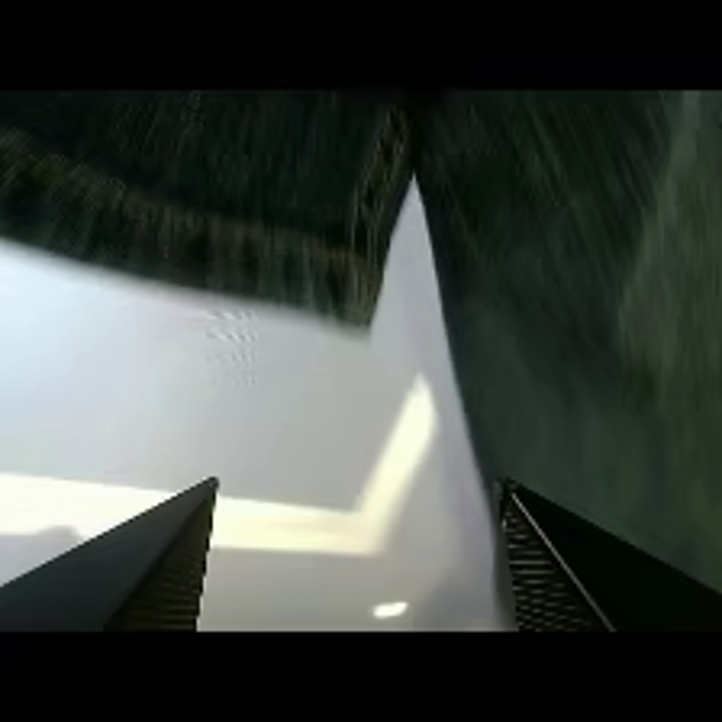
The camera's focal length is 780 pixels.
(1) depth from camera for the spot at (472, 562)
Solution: 299 mm, roughly.
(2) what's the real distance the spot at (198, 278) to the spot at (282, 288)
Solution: Somewhere around 25 mm.
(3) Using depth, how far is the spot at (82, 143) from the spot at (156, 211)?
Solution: About 23 mm, straight-line.
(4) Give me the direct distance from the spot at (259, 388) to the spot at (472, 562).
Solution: They're about 127 mm apart.
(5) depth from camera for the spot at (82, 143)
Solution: I'd estimate 184 mm.
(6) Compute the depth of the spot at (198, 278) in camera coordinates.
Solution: 204 mm.
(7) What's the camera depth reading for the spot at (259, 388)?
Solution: Roughly 222 mm.
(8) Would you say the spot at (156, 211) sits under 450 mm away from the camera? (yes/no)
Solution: Yes
